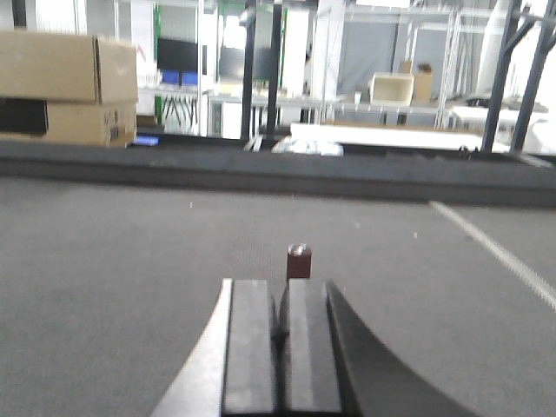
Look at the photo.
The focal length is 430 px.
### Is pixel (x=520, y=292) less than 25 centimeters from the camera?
No

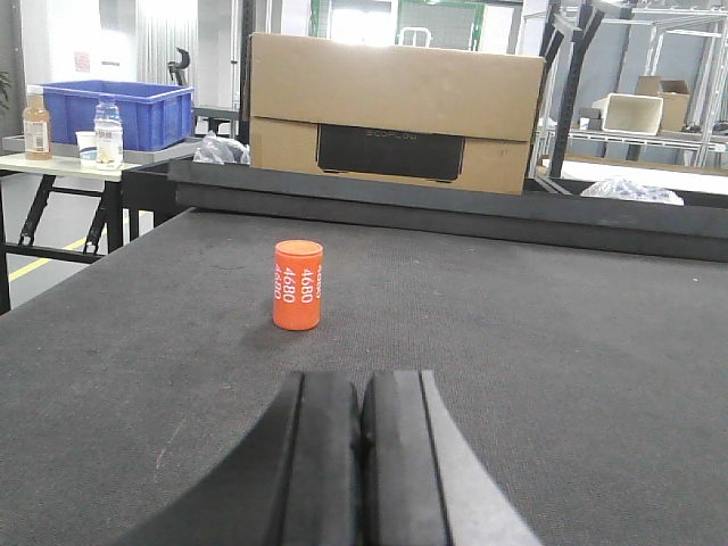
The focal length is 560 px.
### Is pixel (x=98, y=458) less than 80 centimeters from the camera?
Yes

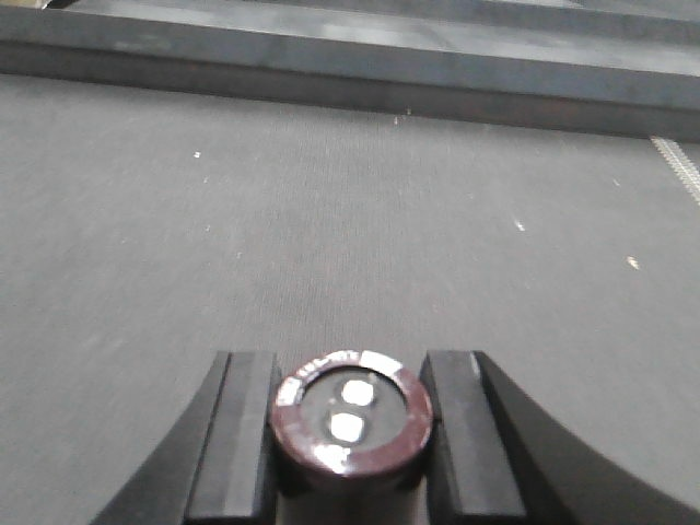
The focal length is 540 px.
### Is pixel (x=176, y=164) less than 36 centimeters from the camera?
No

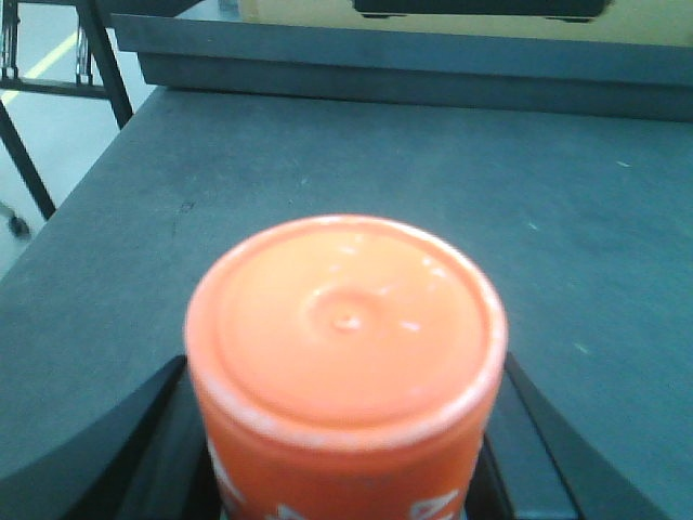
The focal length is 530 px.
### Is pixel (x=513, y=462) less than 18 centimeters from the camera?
Yes

